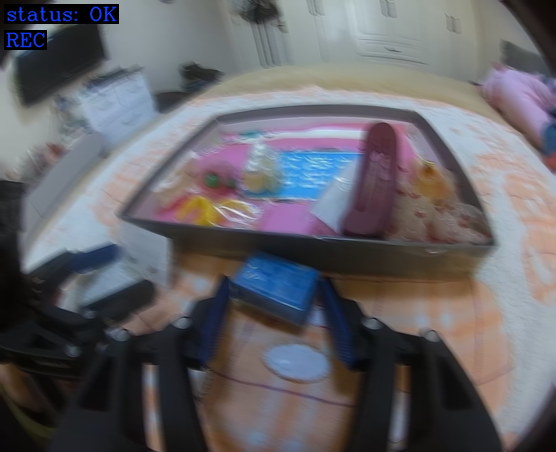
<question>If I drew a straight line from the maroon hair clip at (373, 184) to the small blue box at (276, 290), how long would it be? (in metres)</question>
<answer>~0.099 metres</answer>
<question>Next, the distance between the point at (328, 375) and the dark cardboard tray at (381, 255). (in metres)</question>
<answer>~0.070 metres</answer>
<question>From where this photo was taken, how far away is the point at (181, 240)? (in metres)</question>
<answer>~0.150 metres</answer>
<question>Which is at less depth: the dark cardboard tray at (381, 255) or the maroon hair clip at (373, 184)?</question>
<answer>the dark cardboard tray</answer>
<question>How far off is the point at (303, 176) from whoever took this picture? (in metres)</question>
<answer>~0.200 metres</answer>
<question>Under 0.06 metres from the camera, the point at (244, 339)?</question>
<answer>nope</answer>
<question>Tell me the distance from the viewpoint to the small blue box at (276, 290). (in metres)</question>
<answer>~0.107 metres</answer>
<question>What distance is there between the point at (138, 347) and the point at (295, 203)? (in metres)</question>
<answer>~0.153 metres</answer>
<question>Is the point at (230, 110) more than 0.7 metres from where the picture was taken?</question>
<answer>nope</answer>
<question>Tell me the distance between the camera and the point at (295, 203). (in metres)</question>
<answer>~0.178 metres</answer>
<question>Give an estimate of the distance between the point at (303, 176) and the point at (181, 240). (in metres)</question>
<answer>~0.125 metres</answer>
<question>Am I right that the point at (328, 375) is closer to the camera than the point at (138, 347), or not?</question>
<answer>nope</answer>
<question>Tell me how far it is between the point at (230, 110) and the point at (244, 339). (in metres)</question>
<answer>~0.467 metres</answer>
